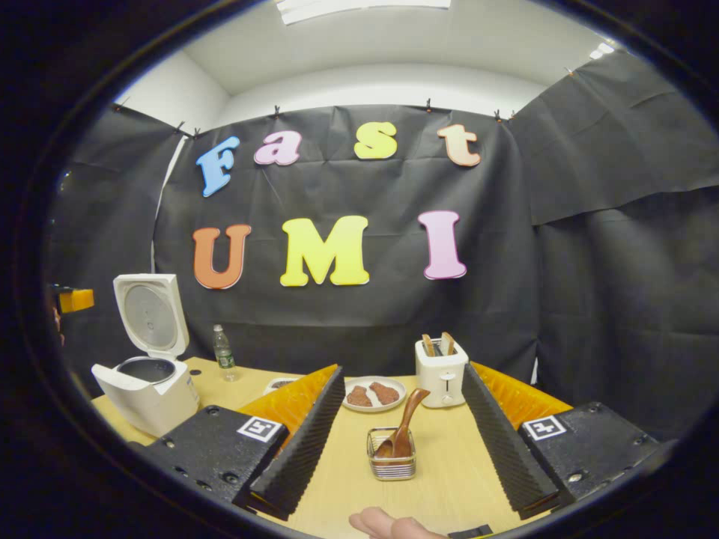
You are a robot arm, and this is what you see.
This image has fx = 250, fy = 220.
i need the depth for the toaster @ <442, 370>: 48.5 cm
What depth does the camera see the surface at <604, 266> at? 45.9 cm
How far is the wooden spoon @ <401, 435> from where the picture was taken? 28.6 cm
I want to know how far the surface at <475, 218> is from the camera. 84.8 cm
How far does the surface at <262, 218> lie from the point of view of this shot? 93.9 cm
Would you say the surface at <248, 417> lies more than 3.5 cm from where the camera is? yes
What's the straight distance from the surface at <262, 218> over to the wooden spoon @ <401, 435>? 96.8 cm
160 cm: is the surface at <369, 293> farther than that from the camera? no
